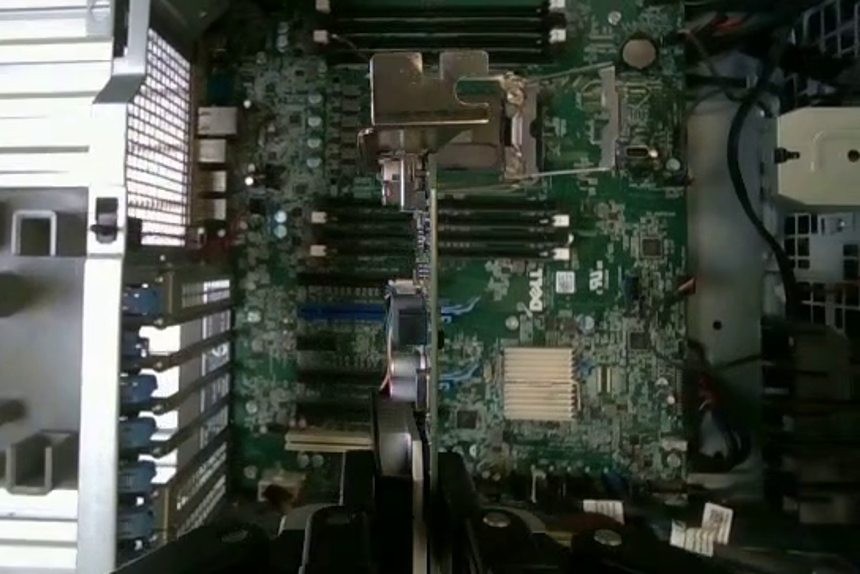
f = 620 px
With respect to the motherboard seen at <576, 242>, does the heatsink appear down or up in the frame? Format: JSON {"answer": "down"}
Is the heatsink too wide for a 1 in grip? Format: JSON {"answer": true}
